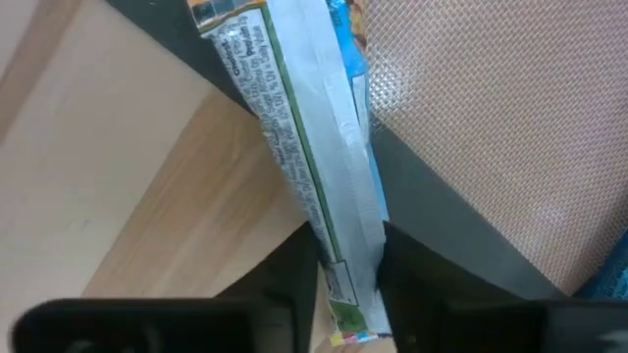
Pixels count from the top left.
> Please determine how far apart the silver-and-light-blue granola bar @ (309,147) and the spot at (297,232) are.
Around 2.7 cm, point to point.
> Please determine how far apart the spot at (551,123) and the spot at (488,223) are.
Around 4.5 cm, point to point.
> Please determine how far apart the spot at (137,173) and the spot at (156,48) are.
Around 3.6 cm, point to point.
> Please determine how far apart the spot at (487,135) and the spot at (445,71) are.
Around 3.0 cm, point to point.
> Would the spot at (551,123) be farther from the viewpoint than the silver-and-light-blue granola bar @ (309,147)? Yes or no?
Yes.
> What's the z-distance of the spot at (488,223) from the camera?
It's about 13.0 cm away.
